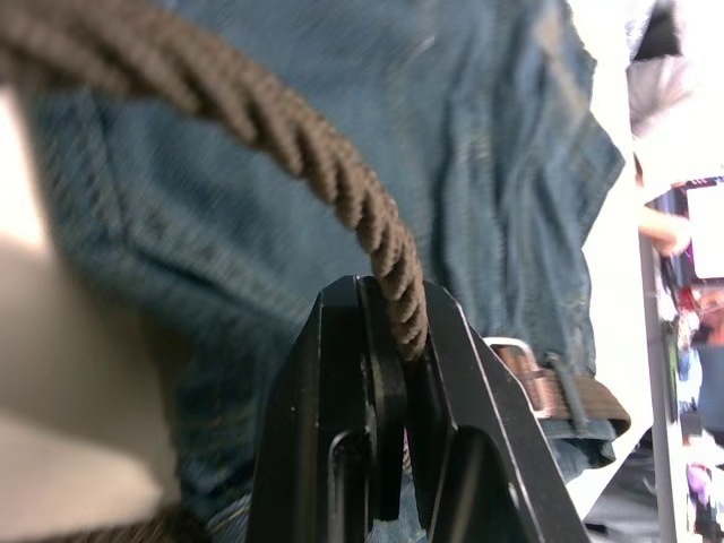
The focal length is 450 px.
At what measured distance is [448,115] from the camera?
238 mm

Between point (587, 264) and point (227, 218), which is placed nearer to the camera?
point (227, 218)

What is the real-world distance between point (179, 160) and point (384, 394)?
0.087 meters

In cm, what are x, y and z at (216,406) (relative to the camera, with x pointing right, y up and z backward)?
(-3.8, -3.6, -11.7)

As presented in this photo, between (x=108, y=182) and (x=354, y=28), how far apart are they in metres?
0.125

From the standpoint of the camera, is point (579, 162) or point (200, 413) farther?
point (579, 162)

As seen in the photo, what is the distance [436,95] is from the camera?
233mm

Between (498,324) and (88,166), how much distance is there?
21.3cm

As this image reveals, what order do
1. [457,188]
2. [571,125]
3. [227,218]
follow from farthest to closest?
[571,125] > [457,188] > [227,218]

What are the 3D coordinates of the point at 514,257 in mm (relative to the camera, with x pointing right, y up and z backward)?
(97, 7, -284)

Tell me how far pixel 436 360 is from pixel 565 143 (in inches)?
14.79

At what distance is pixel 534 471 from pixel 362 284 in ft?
0.130

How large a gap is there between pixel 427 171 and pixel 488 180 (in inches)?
2.46

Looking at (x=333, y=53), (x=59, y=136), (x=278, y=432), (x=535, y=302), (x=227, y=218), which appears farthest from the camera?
(x=535, y=302)

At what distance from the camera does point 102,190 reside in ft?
0.341

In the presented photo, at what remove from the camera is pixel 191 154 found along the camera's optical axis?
118mm

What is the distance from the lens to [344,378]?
61 mm

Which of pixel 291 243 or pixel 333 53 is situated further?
pixel 333 53

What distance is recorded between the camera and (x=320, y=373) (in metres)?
0.061

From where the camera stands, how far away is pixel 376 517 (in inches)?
2.60

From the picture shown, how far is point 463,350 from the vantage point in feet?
0.218

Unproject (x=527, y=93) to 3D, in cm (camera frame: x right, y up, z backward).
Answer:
(11.5, 12.0, -30.5)

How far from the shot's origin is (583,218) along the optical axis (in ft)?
1.332
